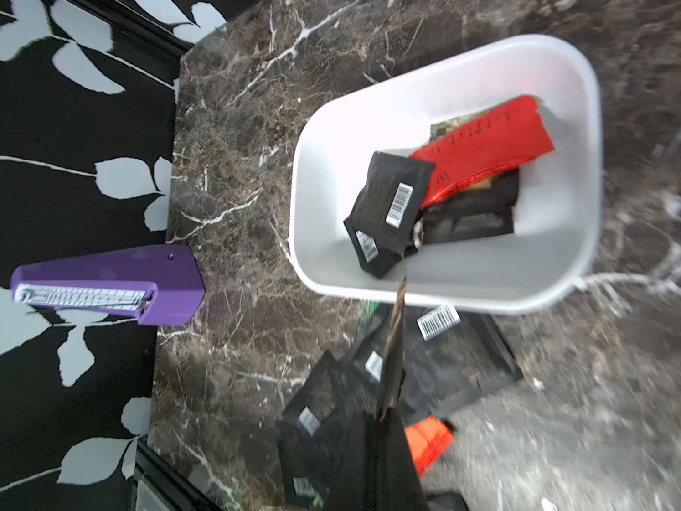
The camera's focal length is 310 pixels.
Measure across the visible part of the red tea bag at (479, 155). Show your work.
True size ≈ 4.6 cm
Edges: (465, 124), (489, 176)
Apparent size = √((489 - 465)² + (176 - 124)²) = 57 px
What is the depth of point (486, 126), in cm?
23.8
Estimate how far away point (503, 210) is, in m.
0.232
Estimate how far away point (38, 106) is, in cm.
47.0
